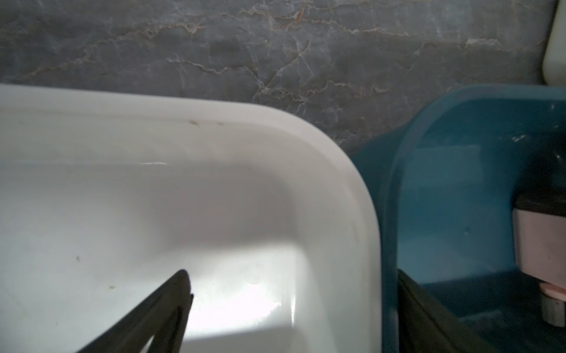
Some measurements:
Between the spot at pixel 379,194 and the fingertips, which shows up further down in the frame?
The fingertips.
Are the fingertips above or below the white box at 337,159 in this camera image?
Below.
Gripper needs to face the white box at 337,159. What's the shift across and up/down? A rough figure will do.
0.02m to the right; 0.06m up.
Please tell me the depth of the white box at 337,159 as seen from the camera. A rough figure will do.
Around 0.07m.
